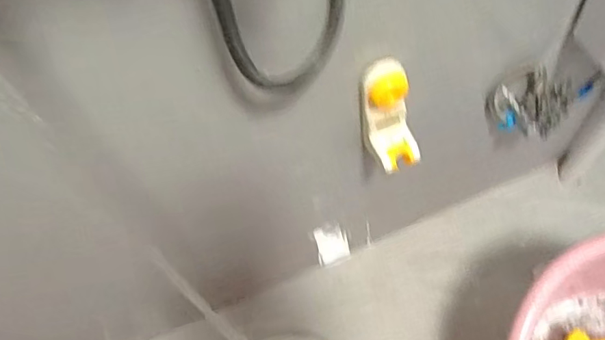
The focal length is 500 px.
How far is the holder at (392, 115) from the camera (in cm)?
65.5
